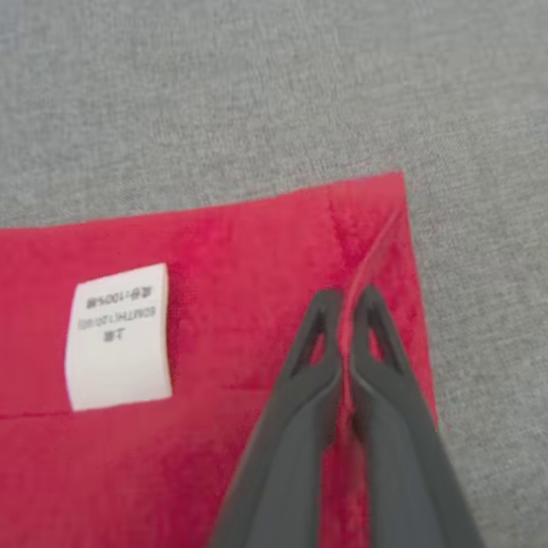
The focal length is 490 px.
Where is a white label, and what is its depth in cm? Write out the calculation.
Position in the image: (117, 340)
Endpoints: (114, 274), (118, 404)
Size in pixels = √((118 − 114)² + (404 − 274)²) = 130 px
True size ≈ 2.9 cm
Depth = focal length × true size ÷ size in pixels = 490 × 2.9 ÷ 130 = 10.9 cm
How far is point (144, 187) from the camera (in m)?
0.133
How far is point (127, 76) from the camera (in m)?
0.145
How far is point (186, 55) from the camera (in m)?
0.148
